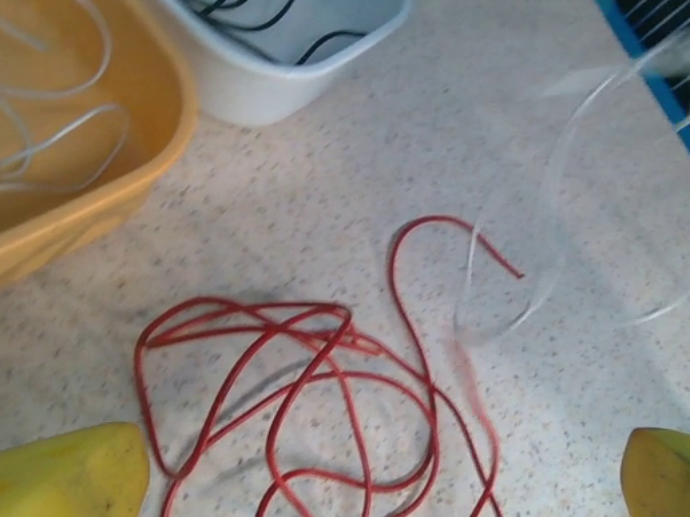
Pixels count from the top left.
- Measure the straight-line distance from point (245, 335) to point (84, 241). Give it in meters. Reply in plain English.
- Somewhere around 0.083 m.
- Camera-to-point (84, 241) range? Give it in meters. Reply in plain English.
- Close to 0.233 m.
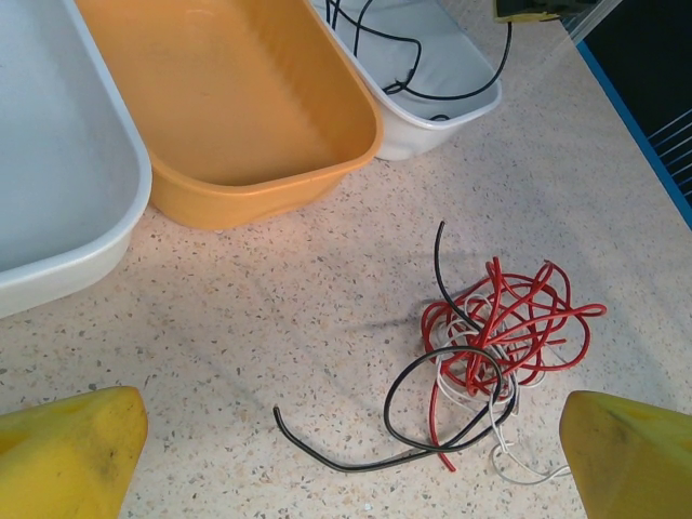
- Measure the straight-line distance from point (611, 327) to point (644, 424). Give it in meters. Reply in plain English.
- Somewhere around 0.395 m.
- Camera-to-point (644, 424) range? Give it in meters. Reply in plain English.
- Close to 0.073 m.
